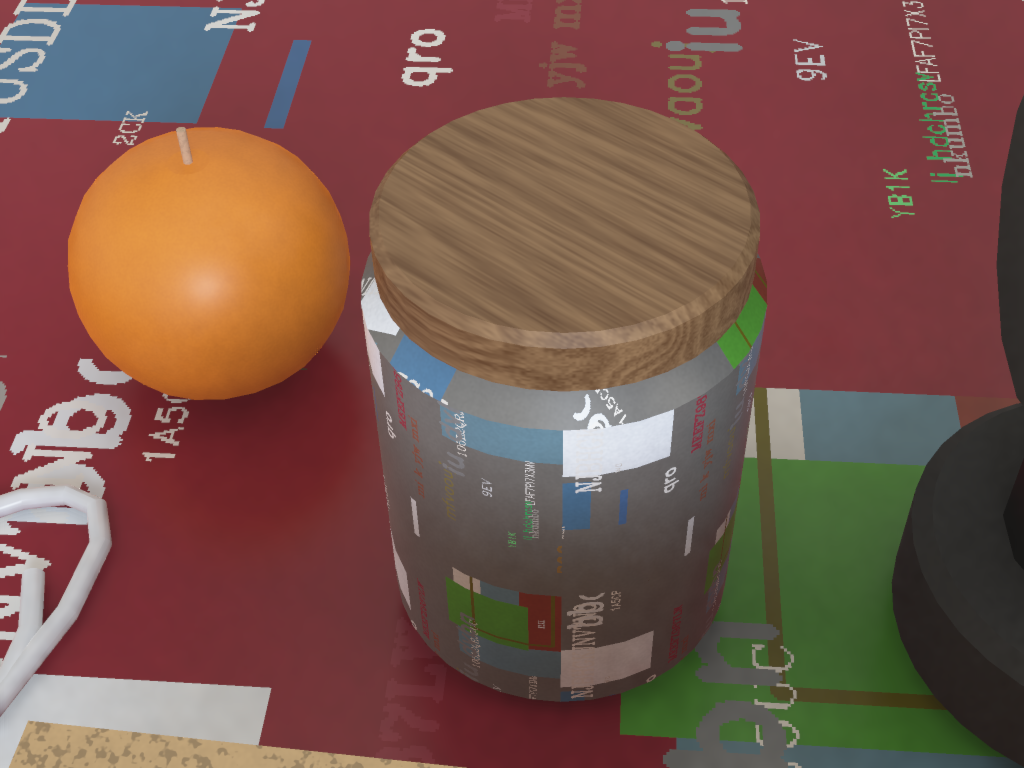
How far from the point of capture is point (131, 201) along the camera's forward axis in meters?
0.363

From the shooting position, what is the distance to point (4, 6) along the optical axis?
0.561m

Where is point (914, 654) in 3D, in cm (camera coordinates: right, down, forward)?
(9.6, 6.4, 33.5)

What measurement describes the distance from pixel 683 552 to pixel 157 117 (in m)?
0.293

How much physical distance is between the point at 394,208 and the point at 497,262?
2.6cm

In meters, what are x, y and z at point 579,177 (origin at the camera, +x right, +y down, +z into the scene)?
(0.014, -0.041, 0.282)

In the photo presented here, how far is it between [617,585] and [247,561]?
114mm

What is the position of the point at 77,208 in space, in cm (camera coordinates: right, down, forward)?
(-14.5, -5.9, 47.0)

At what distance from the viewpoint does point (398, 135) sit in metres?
0.496

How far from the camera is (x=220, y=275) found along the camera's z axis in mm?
358

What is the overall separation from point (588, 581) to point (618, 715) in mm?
53

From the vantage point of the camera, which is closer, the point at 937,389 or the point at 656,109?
the point at 937,389

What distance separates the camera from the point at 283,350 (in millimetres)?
376

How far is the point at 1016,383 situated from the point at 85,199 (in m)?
0.242

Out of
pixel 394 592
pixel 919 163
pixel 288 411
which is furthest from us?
pixel 919 163

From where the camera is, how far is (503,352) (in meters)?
0.254

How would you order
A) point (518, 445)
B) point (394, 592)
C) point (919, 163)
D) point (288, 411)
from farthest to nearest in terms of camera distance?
point (919, 163), point (288, 411), point (394, 592), point (518, 445)

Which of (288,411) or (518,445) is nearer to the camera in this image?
(518,445)

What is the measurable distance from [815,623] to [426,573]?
102mm

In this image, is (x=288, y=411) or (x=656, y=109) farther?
(x=656, y=109)

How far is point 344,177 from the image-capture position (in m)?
0.479

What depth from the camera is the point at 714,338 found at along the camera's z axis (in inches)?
10.45

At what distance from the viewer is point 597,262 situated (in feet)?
0.865
